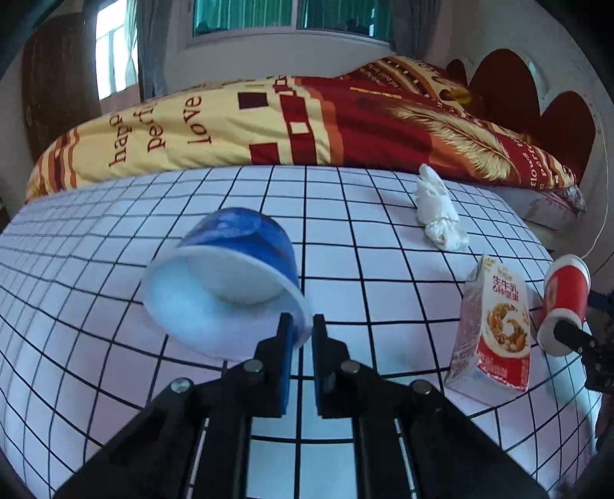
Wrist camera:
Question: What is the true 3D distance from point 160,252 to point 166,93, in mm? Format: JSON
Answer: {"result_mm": 1895}

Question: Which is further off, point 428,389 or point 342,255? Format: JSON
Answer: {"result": "point 342,255"}

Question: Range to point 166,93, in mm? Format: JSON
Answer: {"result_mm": 1242}

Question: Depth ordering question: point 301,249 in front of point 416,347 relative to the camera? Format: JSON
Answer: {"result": false}

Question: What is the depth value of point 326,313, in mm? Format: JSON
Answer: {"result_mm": 156}

